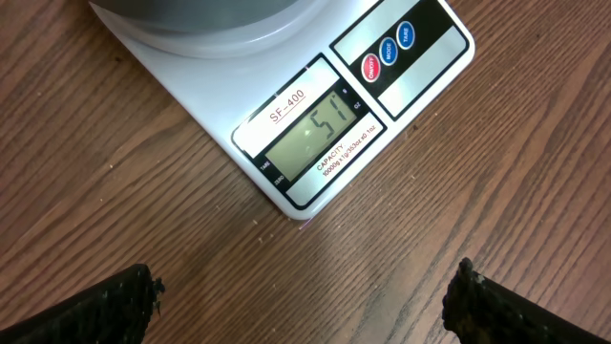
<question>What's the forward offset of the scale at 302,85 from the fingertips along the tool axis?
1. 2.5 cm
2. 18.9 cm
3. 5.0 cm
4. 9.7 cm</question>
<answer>4</answer>
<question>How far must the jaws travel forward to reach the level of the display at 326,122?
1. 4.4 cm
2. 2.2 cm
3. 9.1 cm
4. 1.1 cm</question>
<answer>3</answer>
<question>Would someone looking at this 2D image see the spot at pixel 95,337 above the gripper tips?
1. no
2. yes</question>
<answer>1</answer>
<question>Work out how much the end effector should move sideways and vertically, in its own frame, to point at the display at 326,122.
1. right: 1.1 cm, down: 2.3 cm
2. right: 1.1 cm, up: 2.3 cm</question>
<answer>2</answer>
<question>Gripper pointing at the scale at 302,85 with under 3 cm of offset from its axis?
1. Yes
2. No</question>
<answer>2</answer>
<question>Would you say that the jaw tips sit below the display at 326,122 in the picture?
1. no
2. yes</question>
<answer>2</answer>
